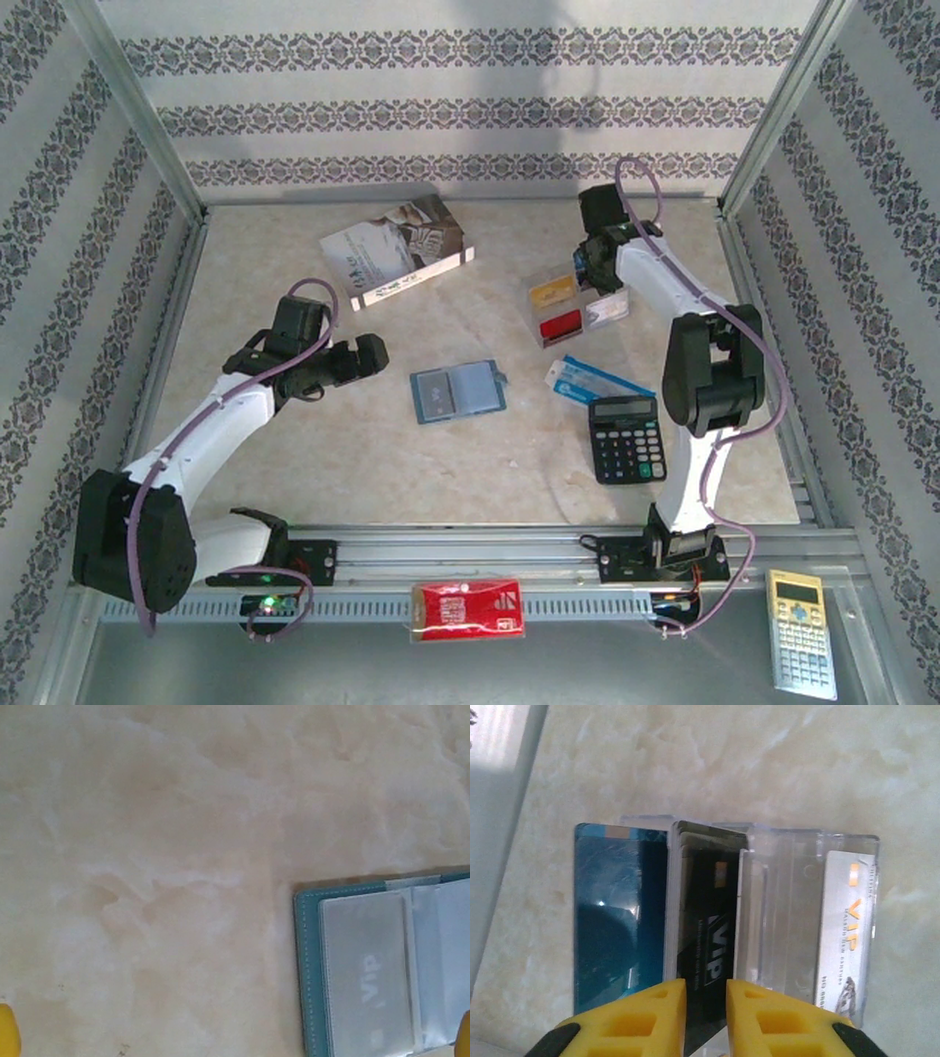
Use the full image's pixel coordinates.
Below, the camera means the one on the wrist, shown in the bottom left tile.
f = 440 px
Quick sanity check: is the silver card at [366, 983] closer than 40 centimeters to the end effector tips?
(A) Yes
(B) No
A
